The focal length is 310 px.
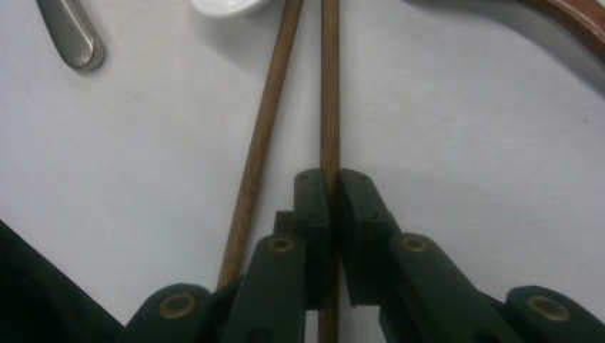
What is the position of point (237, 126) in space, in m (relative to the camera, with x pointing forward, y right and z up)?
(0.120, -0.025, 0.017)

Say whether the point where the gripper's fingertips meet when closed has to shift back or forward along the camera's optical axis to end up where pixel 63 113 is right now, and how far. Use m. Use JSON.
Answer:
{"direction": "forward", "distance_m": 0.019}

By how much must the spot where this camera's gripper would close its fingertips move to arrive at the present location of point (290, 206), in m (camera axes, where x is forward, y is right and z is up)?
(0.004, -0.013, -0.006)

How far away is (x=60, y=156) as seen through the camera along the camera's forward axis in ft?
0.433

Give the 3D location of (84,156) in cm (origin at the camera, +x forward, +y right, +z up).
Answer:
(13.0, -9.2, 0.6)

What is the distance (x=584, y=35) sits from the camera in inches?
3.76

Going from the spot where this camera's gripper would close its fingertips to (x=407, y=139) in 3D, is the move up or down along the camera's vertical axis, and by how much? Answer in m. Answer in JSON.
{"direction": "up", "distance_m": 0.018}

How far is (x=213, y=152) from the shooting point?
12.1 cm

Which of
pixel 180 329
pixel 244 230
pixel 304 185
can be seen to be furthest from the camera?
pixel 244 230

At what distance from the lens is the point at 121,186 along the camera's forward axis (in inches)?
5.01

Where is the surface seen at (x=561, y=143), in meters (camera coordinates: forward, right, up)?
(0.102, 0.086, 0.009)

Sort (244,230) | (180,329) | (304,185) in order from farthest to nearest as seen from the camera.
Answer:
(244,230), (304,185), (180,329)

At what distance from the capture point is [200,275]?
0.122m

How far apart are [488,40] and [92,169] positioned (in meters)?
0.160

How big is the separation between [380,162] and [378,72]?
32 millimetres

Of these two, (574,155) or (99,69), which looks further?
(99,69)

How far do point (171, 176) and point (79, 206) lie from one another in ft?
0.146

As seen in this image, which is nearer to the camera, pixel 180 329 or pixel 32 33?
pixel 180 329

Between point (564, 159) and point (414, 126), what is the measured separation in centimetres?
4.9

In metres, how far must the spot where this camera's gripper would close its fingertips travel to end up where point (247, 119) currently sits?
0.040

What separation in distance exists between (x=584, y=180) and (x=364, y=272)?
8.7cm

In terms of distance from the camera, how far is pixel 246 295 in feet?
0.155

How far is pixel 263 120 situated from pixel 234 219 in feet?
0.127

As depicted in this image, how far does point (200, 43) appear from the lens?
0.399 ft

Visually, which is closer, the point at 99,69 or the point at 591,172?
the point at 591,172

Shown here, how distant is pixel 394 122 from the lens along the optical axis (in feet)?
0.362

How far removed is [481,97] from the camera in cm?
10.6
